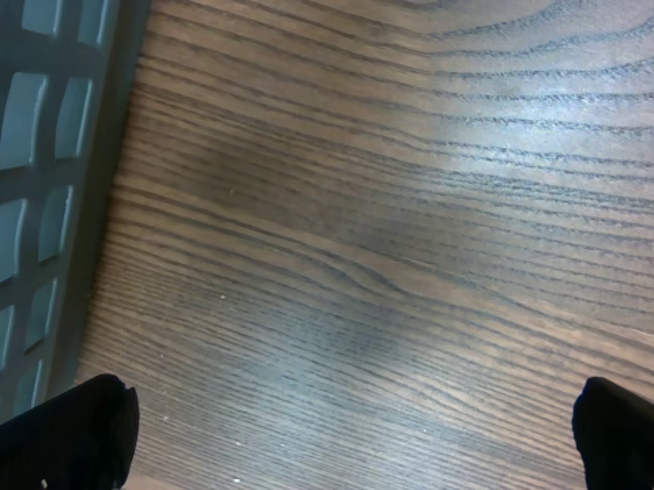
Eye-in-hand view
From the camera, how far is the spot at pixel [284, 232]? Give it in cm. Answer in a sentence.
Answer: The depth is 19.7 cm.
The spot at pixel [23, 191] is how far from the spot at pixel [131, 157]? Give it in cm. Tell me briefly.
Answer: Close to 7.4 cm.
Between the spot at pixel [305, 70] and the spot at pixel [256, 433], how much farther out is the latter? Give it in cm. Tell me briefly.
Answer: Around 4.9 cm deeper.
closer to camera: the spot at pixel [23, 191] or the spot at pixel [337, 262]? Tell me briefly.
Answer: The spot at pixel [23, 191], I think.
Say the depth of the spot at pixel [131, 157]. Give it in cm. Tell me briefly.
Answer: Somewhere near 19.9 cm.
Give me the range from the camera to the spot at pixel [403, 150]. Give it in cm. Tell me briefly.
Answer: About 18.0 cm from the camera.
